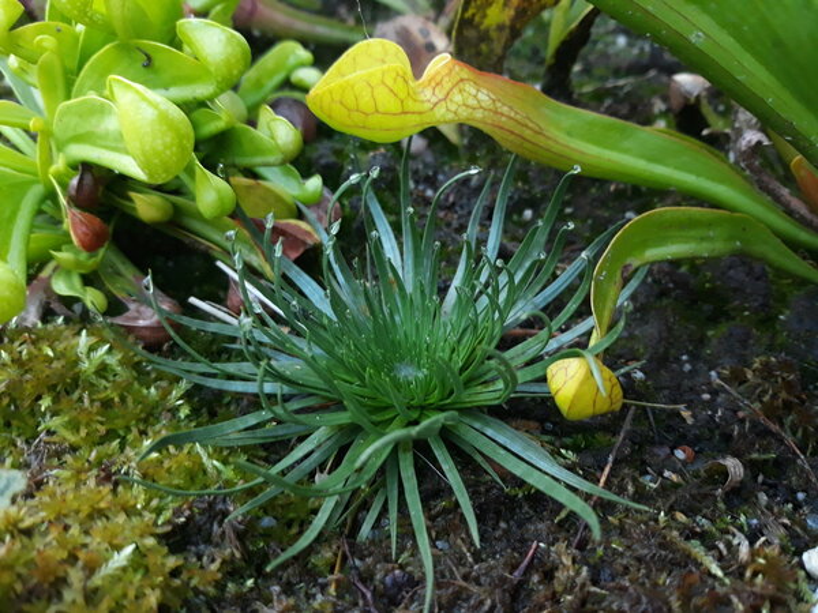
The range from the camera to the broad green leaf at column 147, row 71 is 28.5 centimetres.
Taking depth into account, the broad green leaf at column 147, row 71 and the yellow pitcher bud at column 582, row 388 are 12.3 centimetres apart.
The spot at pixel column 675, row 169 and the spot at pixel column 45, row 407 sit about 15.0 centimetres from each other.
From the viewpoint of this photo, the spot at pixel column 45, row 407 is 27.5 centimetres away.
The yellow pitcher bud at column 582, row 388 has a depth from the camera of 24.7 centimetres.
